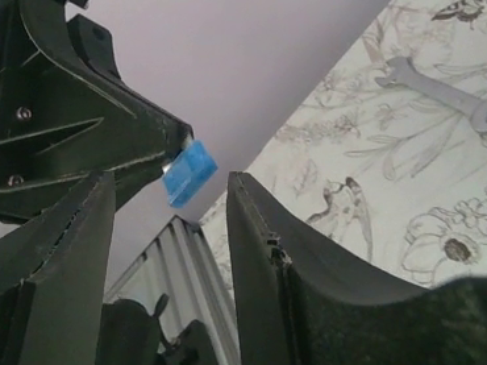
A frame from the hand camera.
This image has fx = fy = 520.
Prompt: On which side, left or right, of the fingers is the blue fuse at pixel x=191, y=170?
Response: right

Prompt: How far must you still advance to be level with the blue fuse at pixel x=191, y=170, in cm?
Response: 0.5

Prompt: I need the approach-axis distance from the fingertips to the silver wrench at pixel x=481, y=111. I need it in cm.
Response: 20.1

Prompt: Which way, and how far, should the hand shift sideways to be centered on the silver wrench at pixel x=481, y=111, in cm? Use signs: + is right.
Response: 26.1

